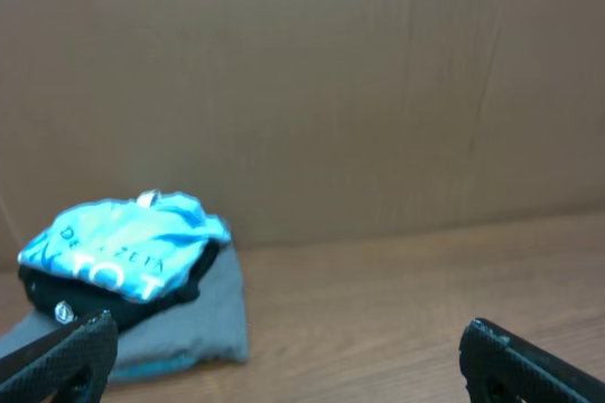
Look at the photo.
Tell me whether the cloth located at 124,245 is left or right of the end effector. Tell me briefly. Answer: The answer is left.
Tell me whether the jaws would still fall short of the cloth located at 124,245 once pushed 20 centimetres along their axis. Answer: yes
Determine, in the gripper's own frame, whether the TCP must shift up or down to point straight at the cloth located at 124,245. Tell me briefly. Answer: Move down.
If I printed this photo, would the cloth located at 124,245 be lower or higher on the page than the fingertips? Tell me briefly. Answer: In the photo, the cloth located at 124,245 appears higher than the fingertips.
